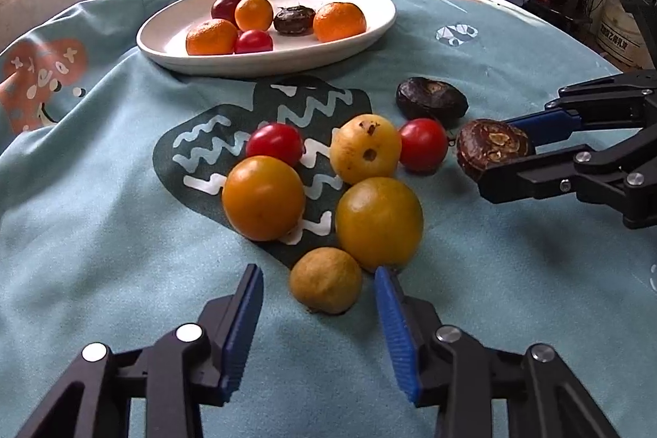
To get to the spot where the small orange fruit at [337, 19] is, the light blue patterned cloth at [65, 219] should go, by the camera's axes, 16.6 centimetres to the right, 15.6 centimetres up and 9.1 centimetres forward.
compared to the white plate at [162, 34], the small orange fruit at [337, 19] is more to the right in this shot.
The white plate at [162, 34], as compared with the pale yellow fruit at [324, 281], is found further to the left in the image.
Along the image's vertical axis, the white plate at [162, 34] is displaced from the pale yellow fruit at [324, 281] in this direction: up.
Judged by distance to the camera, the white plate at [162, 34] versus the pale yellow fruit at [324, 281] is farther.
